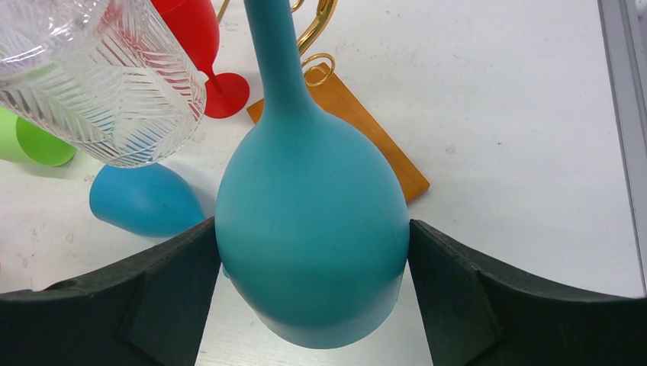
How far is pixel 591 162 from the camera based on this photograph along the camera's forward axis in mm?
365

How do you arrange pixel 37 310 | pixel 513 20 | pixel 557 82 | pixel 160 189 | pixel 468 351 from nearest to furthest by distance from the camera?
pixel 37 310 → pixel 468 351 → pixel 160 189 → pixel 557 82 → pixel 513 20

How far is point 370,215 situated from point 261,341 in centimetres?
29.1

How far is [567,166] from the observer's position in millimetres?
367

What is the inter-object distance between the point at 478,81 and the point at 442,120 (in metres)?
0.074

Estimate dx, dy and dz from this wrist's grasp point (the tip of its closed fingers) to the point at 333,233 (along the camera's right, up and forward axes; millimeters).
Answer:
(7, 3, -49)

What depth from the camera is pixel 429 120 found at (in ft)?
1.336

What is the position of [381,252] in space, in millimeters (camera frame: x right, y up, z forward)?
(20, -23, 109)

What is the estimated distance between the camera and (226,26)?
1.658 feet

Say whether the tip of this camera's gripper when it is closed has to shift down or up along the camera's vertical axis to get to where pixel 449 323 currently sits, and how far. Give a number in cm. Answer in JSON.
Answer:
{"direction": "down", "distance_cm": 2.5}

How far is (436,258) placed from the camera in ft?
0.363

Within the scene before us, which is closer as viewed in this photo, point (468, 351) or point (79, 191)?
point (468, 351)

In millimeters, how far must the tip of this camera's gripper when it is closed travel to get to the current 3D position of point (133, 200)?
259

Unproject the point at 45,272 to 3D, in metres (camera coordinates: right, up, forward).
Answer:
(-0.333, -0.109, 0.394)

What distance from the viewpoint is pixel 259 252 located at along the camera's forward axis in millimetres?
104

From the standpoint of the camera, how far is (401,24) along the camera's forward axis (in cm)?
46.5

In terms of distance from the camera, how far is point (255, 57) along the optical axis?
0.477 m

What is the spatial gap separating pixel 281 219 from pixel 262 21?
0.054m

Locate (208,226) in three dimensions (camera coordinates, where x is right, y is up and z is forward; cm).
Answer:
(-4.4, -1.7, 12.9)

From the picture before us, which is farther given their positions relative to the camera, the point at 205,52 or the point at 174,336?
the point at 205,52

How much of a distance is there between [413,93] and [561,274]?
259 millimetres

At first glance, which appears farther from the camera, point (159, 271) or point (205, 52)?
point (205, 52)

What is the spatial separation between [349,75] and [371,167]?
0.365 meters

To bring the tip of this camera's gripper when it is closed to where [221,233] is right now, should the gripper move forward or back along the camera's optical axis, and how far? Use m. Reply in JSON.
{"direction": "back", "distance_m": 0.034}

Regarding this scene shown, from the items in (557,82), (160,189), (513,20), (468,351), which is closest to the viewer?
(468,351)

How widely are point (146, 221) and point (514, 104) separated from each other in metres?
0.441

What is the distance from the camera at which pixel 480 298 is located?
0.267 ft
